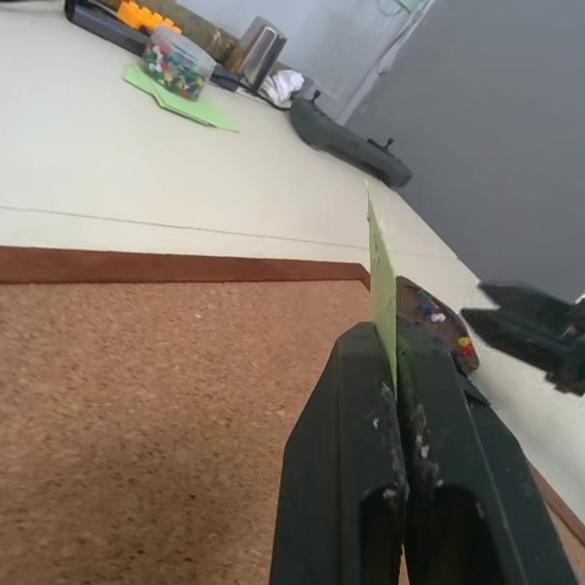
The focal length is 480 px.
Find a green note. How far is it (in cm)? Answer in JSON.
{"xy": [204, 112], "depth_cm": 45.8}
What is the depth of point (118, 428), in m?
0.151
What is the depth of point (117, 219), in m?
0.251
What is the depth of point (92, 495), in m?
0.132
